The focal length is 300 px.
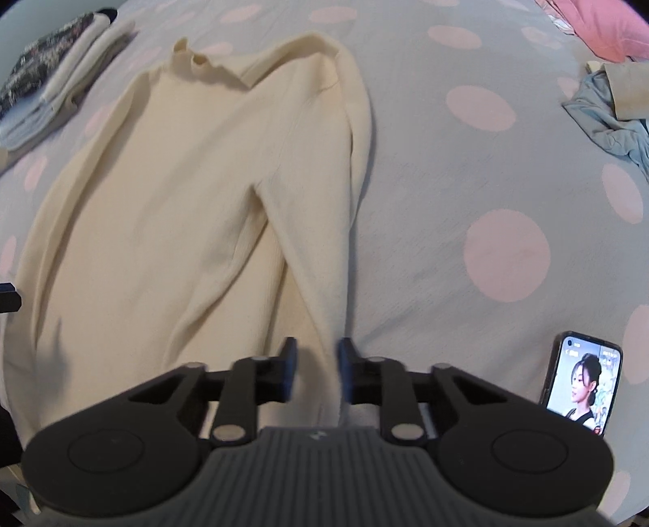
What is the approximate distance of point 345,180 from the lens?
21.0 cm

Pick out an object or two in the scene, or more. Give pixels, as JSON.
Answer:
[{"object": "lit phone", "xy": [580, 389]}]

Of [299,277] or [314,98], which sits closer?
[299,277]

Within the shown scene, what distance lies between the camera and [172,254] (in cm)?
22.2

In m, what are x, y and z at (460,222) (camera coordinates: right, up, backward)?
(0.098, 0.040, -0.201)

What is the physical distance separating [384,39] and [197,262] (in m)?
0.330

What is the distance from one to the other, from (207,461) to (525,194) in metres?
0.260

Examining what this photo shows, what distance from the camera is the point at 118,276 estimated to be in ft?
0.738

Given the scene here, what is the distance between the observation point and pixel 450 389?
0.075 meters

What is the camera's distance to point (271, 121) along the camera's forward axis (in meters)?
0.239

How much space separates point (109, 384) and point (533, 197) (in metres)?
0.385

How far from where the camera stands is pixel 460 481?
0.137ft

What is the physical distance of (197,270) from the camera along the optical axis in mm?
214

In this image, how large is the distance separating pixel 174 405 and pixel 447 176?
22.7 cm

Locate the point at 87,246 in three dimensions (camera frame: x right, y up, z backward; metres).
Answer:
(-0.244, 0.033, -0.241)

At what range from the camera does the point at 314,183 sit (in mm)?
211

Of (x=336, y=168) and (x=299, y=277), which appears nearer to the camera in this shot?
(x=299, y=277)

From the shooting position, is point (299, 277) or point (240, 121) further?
point (240, 121)
